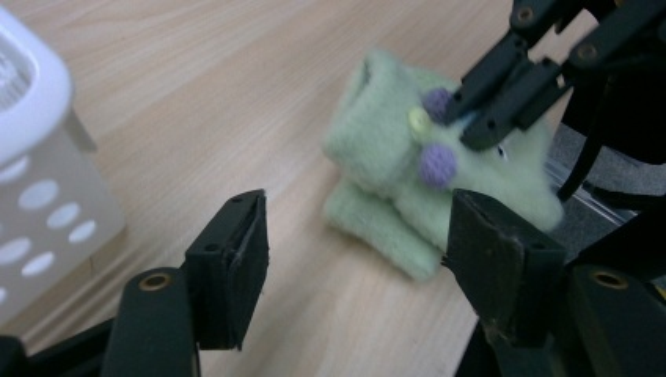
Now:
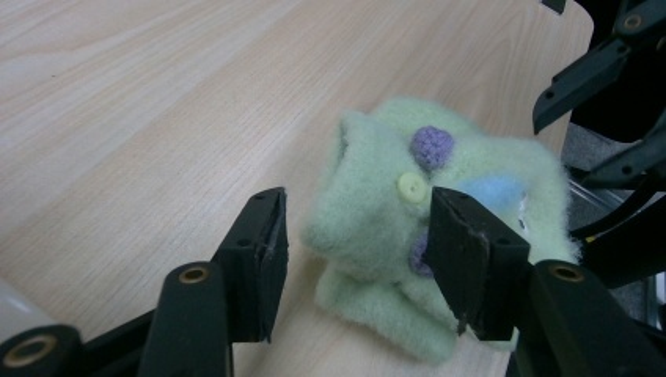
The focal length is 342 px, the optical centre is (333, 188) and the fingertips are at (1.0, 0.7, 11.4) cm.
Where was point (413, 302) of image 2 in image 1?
[404, 217]
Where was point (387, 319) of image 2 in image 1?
[380, 232]
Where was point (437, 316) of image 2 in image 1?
[422, 233]
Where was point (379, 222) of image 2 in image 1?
[390, 142]
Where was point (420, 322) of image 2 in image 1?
[408, 238]
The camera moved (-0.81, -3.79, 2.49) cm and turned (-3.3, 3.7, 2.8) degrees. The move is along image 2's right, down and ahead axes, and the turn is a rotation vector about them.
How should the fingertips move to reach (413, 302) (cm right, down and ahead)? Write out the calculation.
Match in image 1: (404, 217)
Lens distortion: small
Corrected for the turn = (404, 217) rotated by (3.3, -3.7, -2.8) degrees = (382, 194)
Parallax in y = 194 - 302 = -108 px
Pixels from centre = 194 - 188 = 6 px
Depth = (focal length * move down - pixels from centre * move ahead) / parallax = (342 * (-3.79) - 6 * 2.49) / (-108) = (-1296.18 - 14.94) / (-108) = -1311.12 / (-108) = 12.1 cm
Right of the camera = (x - centre x) * depth / focal length = (413 - 333) * 12.1 / 342 = 2.8 cm
Down from the camera = (y - centre y) * depth / focal length = (302 - 188) * 12.1 / 342 = 4.0 cm
From the fingertips = (right, down, depth) - fingertips = (2.8, 4.0, 12.1) - (1.0, 0.7, 11.4) = (1.8, 3.3, 0.7) cm
Between the fingers? no
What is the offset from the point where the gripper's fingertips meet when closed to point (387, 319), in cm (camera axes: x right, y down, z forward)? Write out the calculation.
Match in image 1: (380, 232)
Lens distortion: small
Corrected for the turn = (380, 232) rotated by (3.3, -3.7, -2.8) degrees = (359, 210)
Parallax in y = 210 - 319 = -109 px
Pixels from centre = 210 - 188 = 22 px
Depth = (focal length * move down - pixels from centre * move ahead) / parallax = (342 * (-3.79) - 22 * 2.49) / (-109) = (-1296.18 - 54.78) / (-109) = -1350.96 / (-109) = 12.4 cm
Right of the camera = (x - centre x) * depth / focal length = (387 - 333) * 12.4 / 342 = 2.0 cm
Down from the camera = (y - centre y) * depth / focal length = (319 - 188) * 12.4 / 342 = 4.7 cm
From the fingertips = (right, down, depth) - fingertips = (2.0, 4.7, 12.4) - (1.0, 0.7, 11.4) = (1.0, 4.0, 1.0) cm
Between the fingers? no
